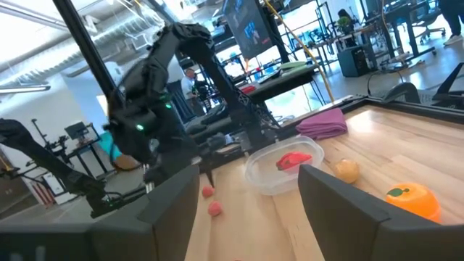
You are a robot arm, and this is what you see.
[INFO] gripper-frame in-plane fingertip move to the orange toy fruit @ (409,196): 8.2 in right; 4.6 in down
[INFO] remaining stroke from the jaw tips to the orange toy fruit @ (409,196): 5.6 in
